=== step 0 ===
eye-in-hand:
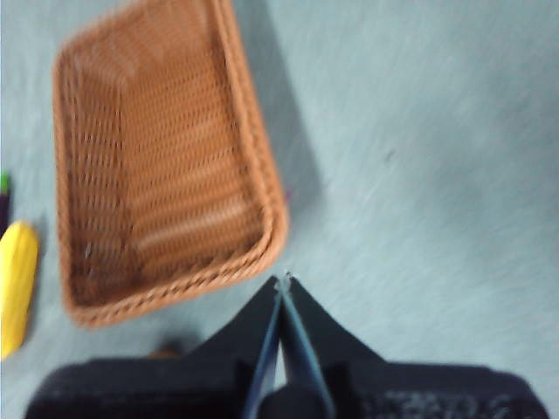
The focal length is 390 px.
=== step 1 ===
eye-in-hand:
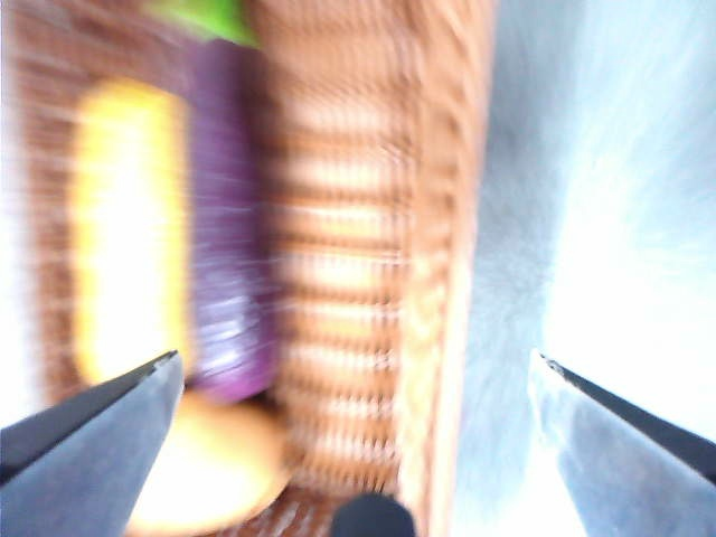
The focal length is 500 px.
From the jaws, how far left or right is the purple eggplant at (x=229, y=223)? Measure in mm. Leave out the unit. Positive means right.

-51

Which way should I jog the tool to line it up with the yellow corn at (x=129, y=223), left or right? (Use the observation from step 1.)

left

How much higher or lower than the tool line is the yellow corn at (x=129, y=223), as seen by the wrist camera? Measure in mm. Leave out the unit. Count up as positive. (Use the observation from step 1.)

+15

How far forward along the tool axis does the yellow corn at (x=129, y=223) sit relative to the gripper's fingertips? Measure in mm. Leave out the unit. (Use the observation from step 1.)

82

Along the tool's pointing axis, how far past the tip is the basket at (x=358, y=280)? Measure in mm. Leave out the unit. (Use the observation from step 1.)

81

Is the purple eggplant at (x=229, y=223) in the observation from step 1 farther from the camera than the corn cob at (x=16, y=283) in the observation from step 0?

nope

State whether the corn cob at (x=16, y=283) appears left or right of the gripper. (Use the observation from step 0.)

left

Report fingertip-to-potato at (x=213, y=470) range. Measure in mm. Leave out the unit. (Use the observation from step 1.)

48

